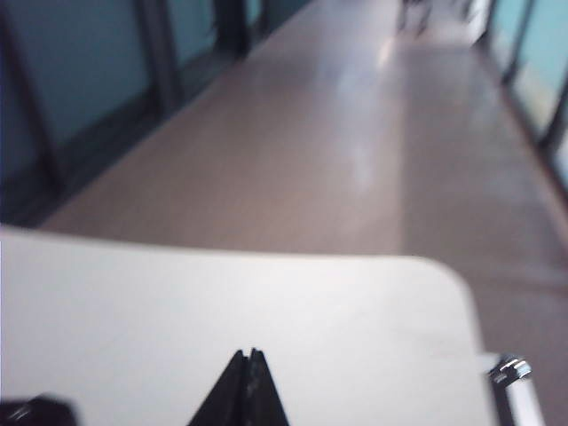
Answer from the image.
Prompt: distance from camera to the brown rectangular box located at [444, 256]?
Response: No brown rectangular box in this image.

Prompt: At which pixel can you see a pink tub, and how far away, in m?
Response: Not in the image.

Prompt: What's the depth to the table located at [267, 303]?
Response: About 0.37 m.

